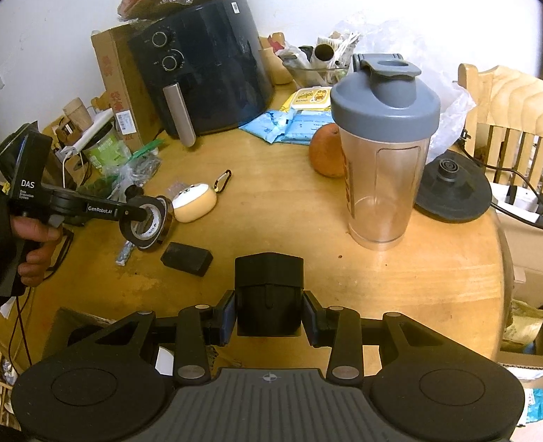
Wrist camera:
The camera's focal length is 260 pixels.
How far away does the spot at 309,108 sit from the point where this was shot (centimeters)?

About 47.4 cm.

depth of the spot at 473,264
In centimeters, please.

About 23.7 cm.

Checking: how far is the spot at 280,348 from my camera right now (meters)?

About 0.238 m.

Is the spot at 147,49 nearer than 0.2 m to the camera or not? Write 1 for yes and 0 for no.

0

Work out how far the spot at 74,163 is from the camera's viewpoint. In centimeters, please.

About 74.7 cm.

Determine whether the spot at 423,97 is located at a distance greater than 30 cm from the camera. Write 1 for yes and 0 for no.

0

